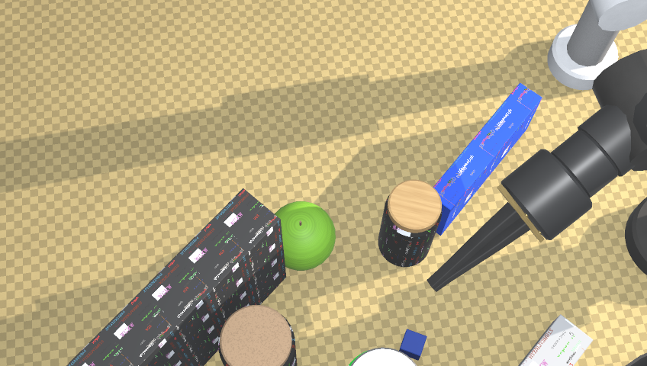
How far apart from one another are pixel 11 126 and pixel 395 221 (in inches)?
21.38

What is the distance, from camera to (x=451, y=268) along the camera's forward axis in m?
0.946

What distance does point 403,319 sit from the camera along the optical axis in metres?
1.054

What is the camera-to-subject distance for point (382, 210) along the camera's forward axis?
1.110 metres

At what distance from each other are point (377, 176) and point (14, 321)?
0.484m

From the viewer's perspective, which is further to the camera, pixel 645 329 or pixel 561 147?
pixel 645 329

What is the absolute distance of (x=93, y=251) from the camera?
1085 millimetres

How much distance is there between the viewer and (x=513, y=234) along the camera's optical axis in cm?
94.5

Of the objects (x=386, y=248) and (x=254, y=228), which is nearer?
(x=254, y=228)

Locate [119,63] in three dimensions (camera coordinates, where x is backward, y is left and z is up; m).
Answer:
(-1.193, 0.281, 0.165)

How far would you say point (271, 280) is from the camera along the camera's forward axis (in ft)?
3.353

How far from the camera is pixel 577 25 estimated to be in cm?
112.0

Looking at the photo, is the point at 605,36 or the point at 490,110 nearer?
the point at 605,36

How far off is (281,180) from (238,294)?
0.728 ft

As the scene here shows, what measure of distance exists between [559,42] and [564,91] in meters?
0.067

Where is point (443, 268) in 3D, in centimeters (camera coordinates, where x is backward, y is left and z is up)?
(-95.3, -13.2, -9.4)

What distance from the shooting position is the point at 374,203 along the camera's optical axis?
1114mm
